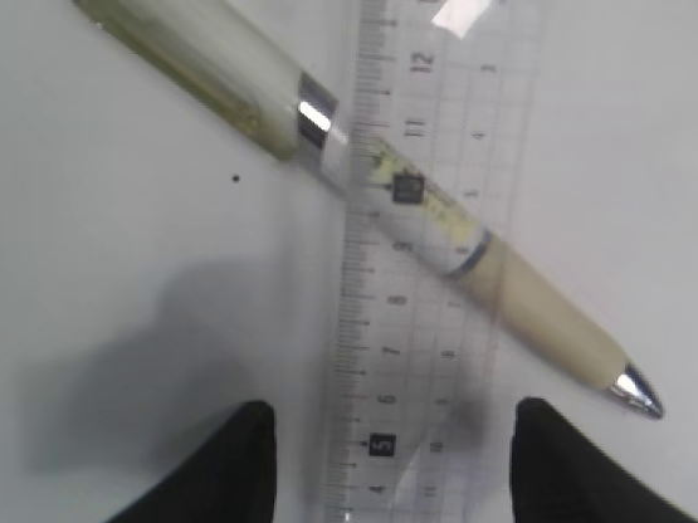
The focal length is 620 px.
### If I'm the end effector, what's the offset to the ruler at pixel x=445, y=74 from my fingertips? (in millimeters)
9 mm to the right, 68 mm up and 14 mm forward to reach the ruler at pixel x=445, y=74.

